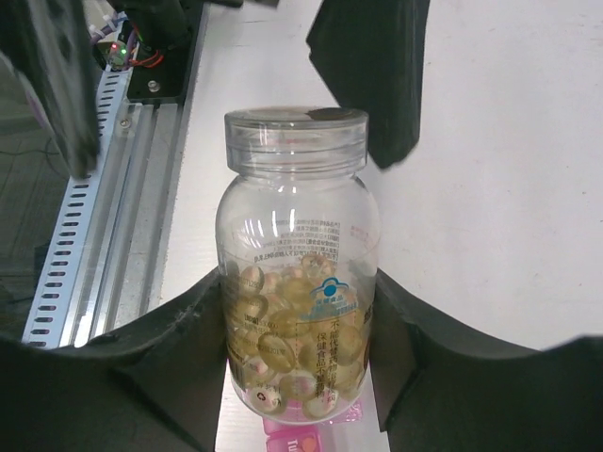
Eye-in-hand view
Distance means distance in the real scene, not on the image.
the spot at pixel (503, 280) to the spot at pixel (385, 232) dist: 10.8 cm
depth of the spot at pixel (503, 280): 31.5 cm
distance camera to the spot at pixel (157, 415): 6.8 cm
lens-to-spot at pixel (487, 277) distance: 31.7 cm
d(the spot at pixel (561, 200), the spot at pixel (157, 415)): 38.5 cm
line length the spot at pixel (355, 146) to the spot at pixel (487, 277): 27.4 cm
